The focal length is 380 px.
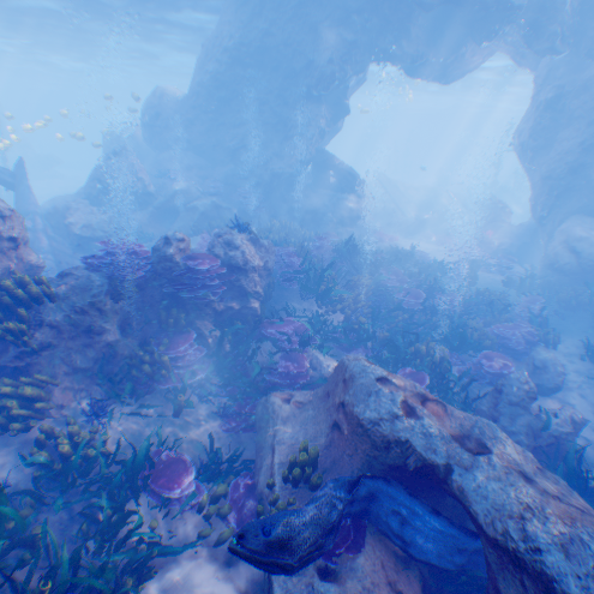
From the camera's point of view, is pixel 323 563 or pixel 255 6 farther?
pixel 255 6

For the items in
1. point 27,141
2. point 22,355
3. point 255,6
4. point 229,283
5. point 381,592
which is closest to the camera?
point 381,592

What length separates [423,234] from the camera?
99.7 feet

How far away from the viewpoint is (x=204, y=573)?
216 inches

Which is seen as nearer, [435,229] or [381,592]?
[381,592]

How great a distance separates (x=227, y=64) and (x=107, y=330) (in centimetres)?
1814

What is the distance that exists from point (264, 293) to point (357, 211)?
1254 centimetres

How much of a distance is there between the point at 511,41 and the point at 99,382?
22.4m

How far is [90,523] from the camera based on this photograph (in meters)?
6.36

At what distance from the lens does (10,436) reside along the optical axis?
691 centimetres

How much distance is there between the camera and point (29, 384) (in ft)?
24.6

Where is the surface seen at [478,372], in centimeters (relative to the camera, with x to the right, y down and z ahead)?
(504, 209, 1052)

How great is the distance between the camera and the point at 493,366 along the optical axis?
10147 mm

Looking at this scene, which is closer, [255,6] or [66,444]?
[66,444]

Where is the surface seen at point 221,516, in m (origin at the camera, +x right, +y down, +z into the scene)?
(-1.25, 3.65, 6.47)

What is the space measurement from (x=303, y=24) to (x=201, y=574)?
2200 cm

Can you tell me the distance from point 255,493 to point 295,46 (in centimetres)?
2057

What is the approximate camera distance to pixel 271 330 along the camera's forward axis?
10.1 metres

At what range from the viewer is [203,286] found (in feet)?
31.4

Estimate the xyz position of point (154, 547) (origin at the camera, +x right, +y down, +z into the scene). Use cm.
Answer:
(-213, 374, 584)

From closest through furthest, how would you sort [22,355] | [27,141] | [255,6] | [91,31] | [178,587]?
[178,587], [22,355], [255,6], [91,31], [27,141]

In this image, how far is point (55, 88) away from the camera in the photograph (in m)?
71.8

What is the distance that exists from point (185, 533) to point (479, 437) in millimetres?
4858
